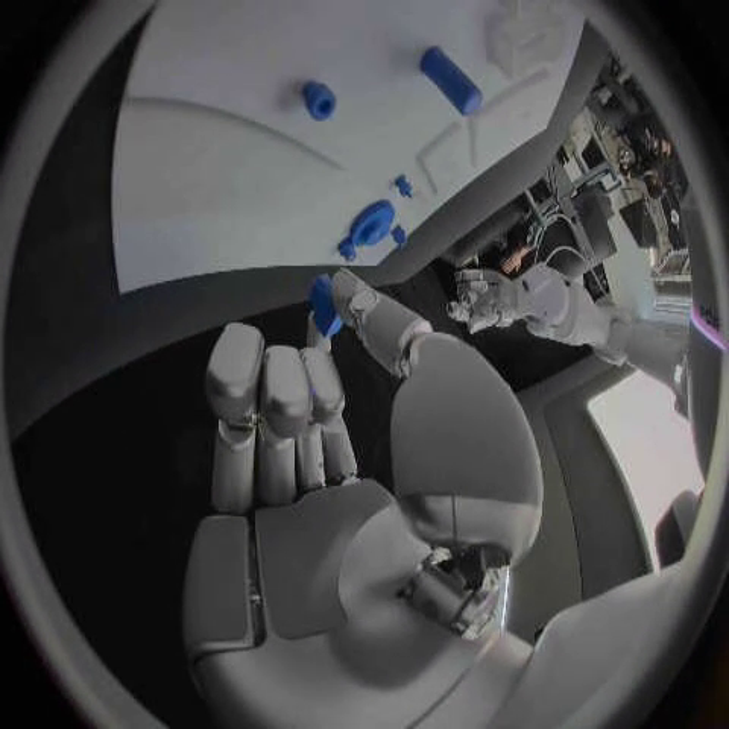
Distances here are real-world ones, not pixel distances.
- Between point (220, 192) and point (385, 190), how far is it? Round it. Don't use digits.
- sixteen centimetres
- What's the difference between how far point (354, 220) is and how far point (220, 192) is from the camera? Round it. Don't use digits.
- twelve centimetres
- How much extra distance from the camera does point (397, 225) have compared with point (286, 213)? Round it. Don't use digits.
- fourteen centimetres
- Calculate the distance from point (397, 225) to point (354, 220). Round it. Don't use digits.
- ten centimetres
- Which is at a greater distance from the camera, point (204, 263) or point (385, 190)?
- point (385, 190)
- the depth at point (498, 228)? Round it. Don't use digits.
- one hundred fourteen centimetres
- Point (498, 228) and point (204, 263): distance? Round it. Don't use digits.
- one hundred sixty-seven centimetres
